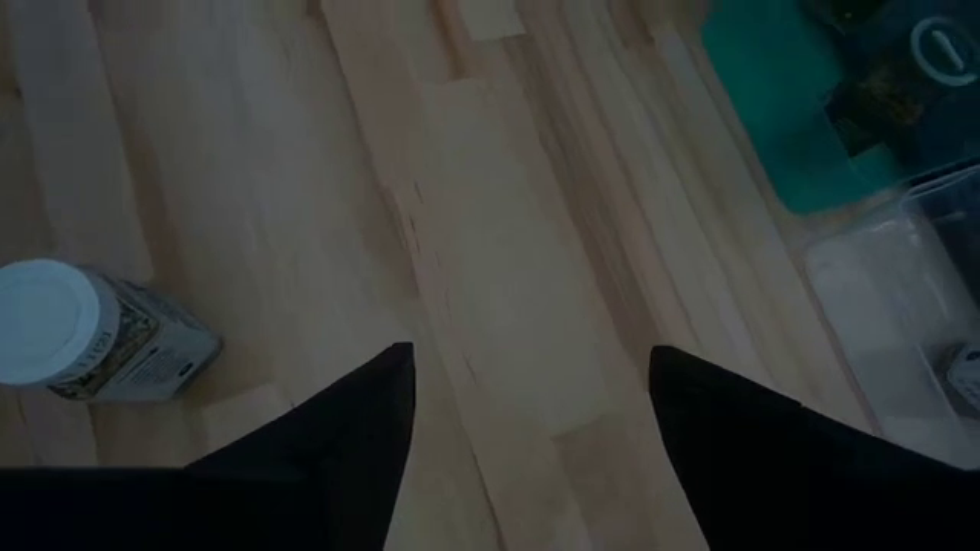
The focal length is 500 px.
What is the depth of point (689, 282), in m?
0.34
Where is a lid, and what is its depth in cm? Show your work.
Location: (58, 306)
Opposite edges: (59, 262), (59, 378)
Apparent size = 378 - 262 = 116 px
Real size ~ 4.2 cm
Depth = focal length * real size / apparent size = 500 * 4.2 / 116 = 18.1 cm
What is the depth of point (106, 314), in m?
0.18
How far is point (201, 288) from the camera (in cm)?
28.5
